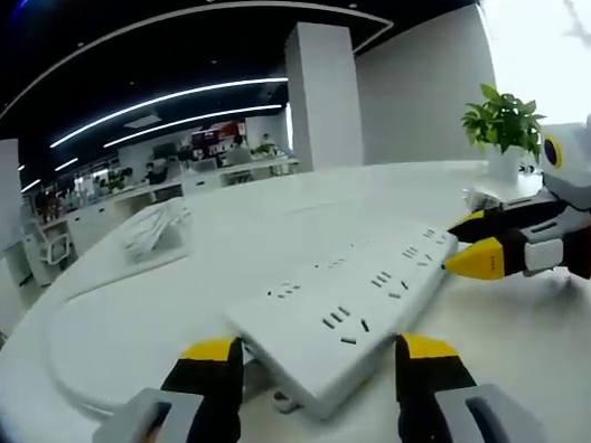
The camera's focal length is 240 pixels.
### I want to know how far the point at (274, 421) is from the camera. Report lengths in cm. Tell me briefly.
The distance between the lens and the point at (274, 421) is 8.3 cm.

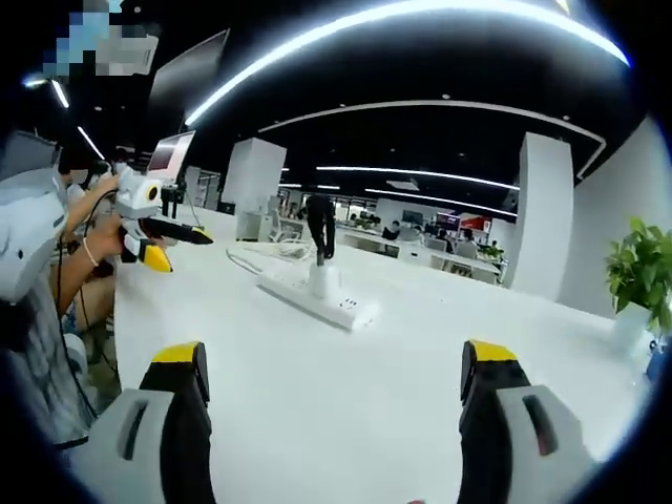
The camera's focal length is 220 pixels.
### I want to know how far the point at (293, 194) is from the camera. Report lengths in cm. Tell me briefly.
The distance between the lens and the point at (293, 194) is 534.2 cm.

